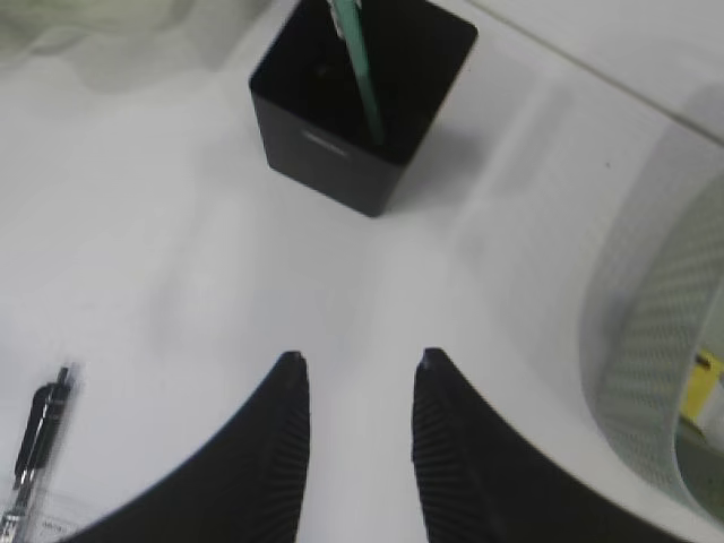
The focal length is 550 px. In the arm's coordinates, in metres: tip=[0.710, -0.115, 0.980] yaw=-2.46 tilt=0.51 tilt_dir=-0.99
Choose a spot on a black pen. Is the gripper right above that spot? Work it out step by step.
Black pen: pixel (51, 396)
Spot straight below the gripper: (333, 324)
Error right in the image ~ -0.144 m
Error up in the image ~ -0.034 m
Image right, in the arm's axes = (cos(yaw), sin(yaw)) = (cos(-2.46), sin(-2.46)) = (-0.777, -0.630)
Image up, in the arm's axes = (-sin(yaw), cos(yaw)) = (0.630, -0.777)
Move = error right * image right + error up * image up = -0.144 * (-0.777, -0.630) + (-0.034) * (0.630, -0.777) = (0.090, 0.117) m
Goal = tip + move = (0.710, -0.115) + (0.090, 0.117) = (0.800, 0.002) m
Distance to move = sqrt(0.090**2 + 0.117**2) = 0.148 m
Lined up (within 0.02 m)? 0.148 >= 0.02, so no
